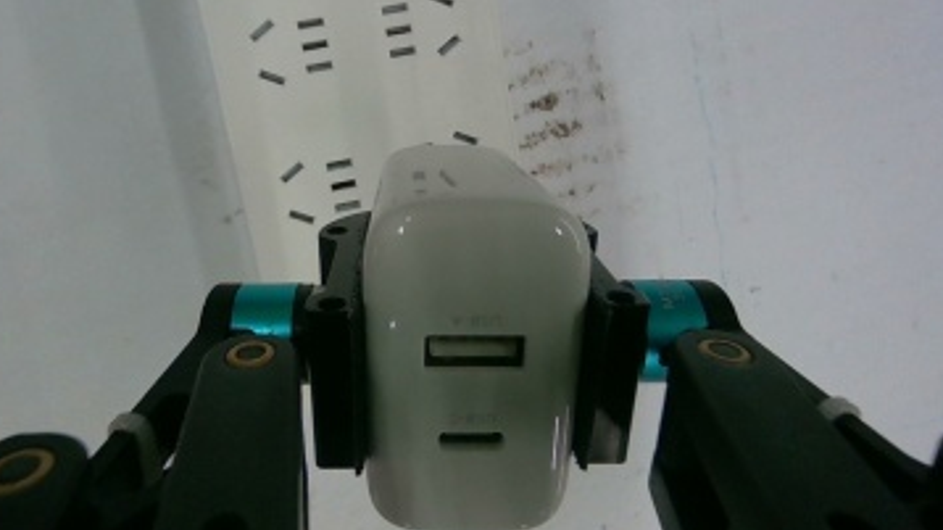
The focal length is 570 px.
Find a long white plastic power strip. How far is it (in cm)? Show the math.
Position in the image: (349, 6)
Edges: (223, 101), (498, 40)
Apparent span = √((498 − 223)² + (101 − 40)²) = 282 px
Actual span ≈ 8.4 cm
Depth = focal length × actual span / apparent span = 570 × 8.4 / 282 = 17.0 cm
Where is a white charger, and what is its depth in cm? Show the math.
Position in the image: (475, 272)
Edges: (367, 338), (578, 338)
Apparent span = 578 − 367 = 211 px
Actual span ≈ 2.9 cm
Depth = focal length × actual span / apparent span = 570 × 2.9 / 211 = 7.8 cm
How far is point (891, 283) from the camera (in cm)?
22.8
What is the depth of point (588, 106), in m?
0.207
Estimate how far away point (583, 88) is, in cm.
20.6
